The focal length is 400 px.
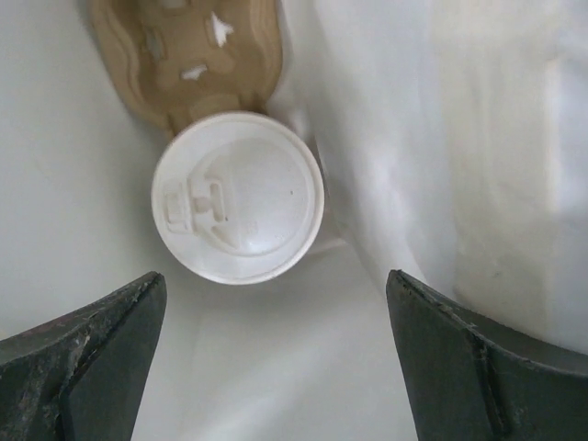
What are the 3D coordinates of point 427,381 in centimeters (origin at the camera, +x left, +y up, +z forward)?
(-3.7, -4.4, 10.9)

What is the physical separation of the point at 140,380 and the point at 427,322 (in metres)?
0.09

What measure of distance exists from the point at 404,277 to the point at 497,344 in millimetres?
55

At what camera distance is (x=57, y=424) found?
2.97 inches

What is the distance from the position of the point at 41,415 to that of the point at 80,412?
0.57 inches

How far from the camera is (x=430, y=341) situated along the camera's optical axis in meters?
0.11

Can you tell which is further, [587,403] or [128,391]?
[128,391]

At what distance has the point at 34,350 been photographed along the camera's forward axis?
0.07m

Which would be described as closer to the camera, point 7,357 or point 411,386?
point 7,357

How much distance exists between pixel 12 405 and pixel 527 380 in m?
0.08

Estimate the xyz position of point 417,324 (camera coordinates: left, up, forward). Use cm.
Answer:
(-3.6, -3.1, 11.7)

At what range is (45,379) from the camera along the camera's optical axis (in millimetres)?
72

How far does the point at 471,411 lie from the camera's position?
0.275 feet

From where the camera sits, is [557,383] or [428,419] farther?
[428,419]

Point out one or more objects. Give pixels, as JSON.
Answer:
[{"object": "brown moulded pulp tray", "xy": [192, 56]}, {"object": "paper coffee cup", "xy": [237, 197]}]

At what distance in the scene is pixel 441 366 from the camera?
99 millimetres

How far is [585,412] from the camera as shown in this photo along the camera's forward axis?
0.176 ft

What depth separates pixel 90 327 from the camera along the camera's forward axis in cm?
9.0
